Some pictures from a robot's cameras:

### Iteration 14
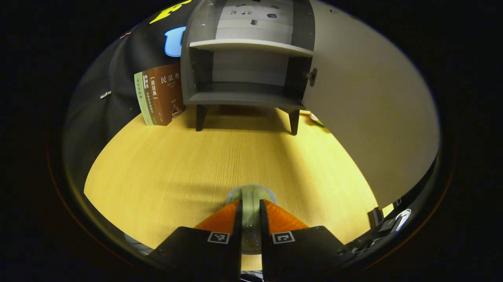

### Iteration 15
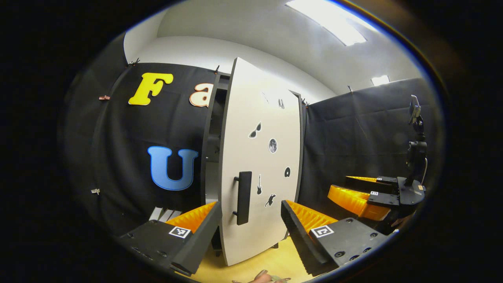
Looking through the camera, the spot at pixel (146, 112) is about six hundred three millimetres away.
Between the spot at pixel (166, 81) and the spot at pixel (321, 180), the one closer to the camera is the spot at pixel (166, 81).
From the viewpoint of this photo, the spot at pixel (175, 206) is six hundred fifty-one millimetres away.
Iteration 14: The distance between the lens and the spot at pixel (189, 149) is three hundred twenty-one millimetres.
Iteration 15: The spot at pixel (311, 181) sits one thousand forty-one millimetres from the camera.
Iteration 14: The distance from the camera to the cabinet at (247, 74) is four hundred ninety-five millimetres.
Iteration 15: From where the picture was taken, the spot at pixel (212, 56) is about eight hundred sixty-nine millimetres away.
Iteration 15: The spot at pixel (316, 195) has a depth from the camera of nine hundred sixty-four millimetres.
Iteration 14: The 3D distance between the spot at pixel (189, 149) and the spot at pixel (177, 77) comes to three hundred sixty-two millimetres.
